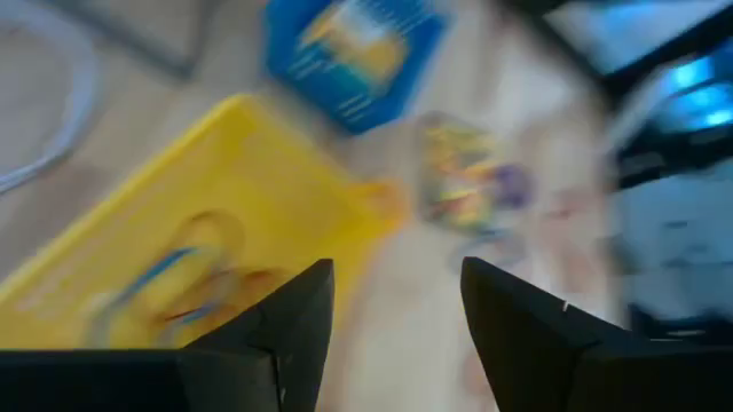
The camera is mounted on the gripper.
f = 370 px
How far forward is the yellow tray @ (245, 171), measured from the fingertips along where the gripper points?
About 5.3 in.
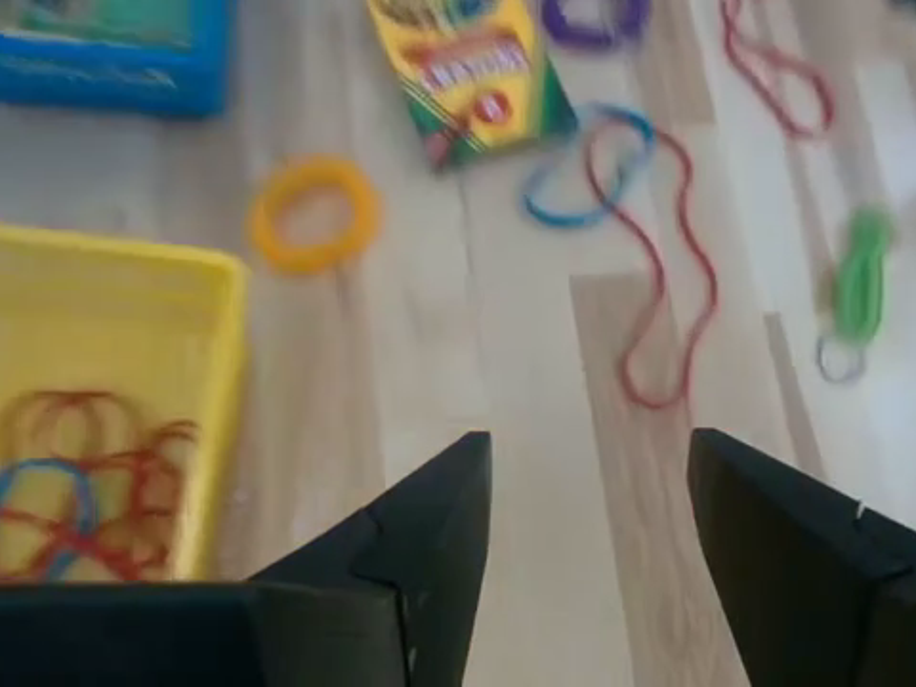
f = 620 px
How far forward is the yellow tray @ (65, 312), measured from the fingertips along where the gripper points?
About 4.8 in.
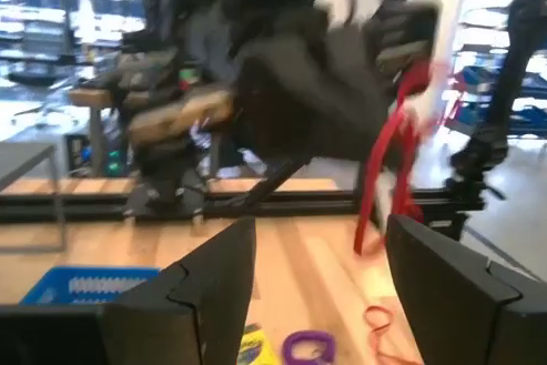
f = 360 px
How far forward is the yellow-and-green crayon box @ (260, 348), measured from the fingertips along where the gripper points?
About 6.9 in.
